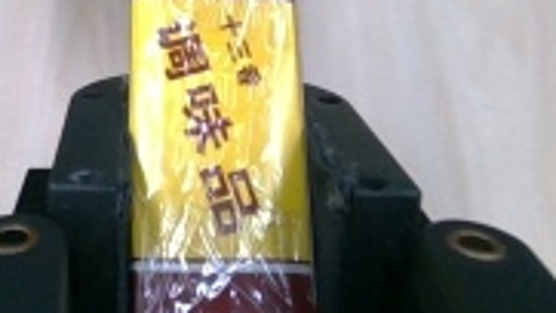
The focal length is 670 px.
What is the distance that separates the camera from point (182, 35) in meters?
0.088

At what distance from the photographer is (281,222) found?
0.280ft

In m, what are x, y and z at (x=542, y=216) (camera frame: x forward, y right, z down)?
(0.295, 0.101, 0.022)

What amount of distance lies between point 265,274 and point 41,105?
19.3 centimetres

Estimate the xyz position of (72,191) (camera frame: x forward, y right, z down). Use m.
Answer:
(0.071, -0.022, 0.004)

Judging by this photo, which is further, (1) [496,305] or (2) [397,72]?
(2) [397,72]

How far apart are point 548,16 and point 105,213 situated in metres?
0.290

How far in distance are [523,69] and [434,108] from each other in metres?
0.046

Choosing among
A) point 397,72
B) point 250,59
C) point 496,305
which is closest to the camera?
point 496,305

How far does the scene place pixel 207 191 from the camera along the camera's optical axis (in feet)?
0.279

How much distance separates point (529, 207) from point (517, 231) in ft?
0.040

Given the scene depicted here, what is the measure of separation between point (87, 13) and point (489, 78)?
0.564 ft

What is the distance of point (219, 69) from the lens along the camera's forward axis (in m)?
0.089

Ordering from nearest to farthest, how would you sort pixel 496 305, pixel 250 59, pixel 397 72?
pixel 496 305
pixel 250 59
pixel 397 72

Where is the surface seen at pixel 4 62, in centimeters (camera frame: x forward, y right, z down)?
(25.0, -10.9, -3.7)

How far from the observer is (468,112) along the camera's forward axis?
298 millimetres

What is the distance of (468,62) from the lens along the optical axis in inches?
11.96

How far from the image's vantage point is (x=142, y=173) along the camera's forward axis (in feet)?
0.275

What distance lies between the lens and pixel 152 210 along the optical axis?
0.272 feet

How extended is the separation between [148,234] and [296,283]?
0.018 m

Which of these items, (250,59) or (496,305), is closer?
(496,305)

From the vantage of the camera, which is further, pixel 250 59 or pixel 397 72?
pixel 397 72

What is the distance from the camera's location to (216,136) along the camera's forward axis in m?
0.087
